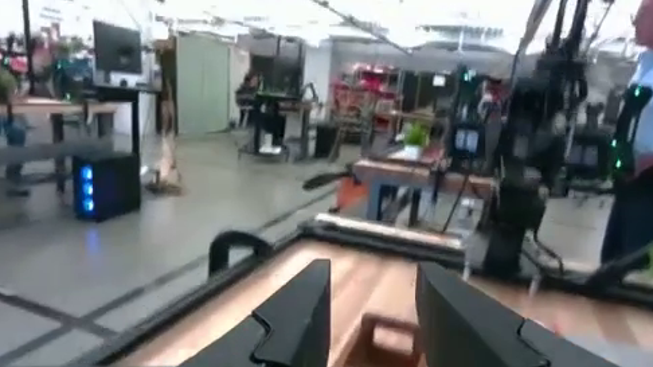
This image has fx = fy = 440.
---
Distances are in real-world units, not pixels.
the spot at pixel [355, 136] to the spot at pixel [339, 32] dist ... 121cm
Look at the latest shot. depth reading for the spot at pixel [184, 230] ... 351cm
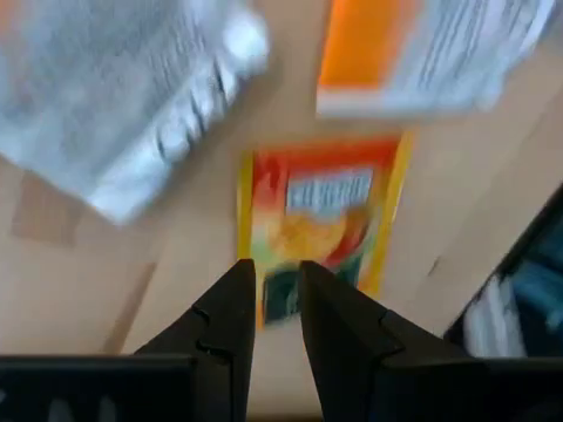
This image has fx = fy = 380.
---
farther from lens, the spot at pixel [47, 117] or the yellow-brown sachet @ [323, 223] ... The yellow-brown sachet @ [323, 223]
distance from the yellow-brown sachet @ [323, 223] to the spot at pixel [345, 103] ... 5cm
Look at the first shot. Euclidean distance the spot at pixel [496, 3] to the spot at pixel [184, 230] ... 385cm
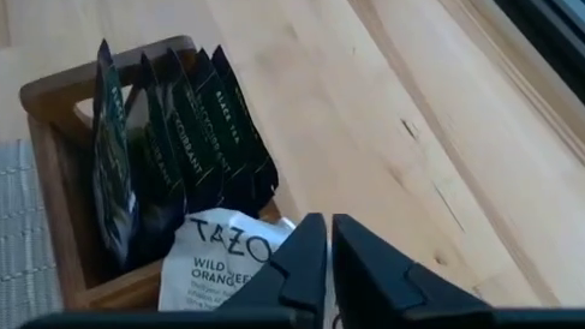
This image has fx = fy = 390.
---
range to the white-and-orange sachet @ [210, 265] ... 11cm
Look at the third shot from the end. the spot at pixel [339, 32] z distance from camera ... 519cm
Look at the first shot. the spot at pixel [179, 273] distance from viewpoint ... 275cm
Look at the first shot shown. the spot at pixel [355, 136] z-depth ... 527cm
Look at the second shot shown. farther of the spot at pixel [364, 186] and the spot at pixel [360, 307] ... The spot at pixel [364, 186]
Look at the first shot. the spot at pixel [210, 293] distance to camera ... 58cm
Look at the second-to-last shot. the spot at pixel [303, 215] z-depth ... 14cm
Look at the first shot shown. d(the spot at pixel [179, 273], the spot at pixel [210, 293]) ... 234cm
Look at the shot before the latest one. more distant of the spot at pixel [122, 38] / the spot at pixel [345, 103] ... The spot at pixel [345, 103]
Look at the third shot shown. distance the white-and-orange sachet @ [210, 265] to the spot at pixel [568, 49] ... 25cm
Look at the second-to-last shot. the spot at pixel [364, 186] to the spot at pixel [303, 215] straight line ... 3cm
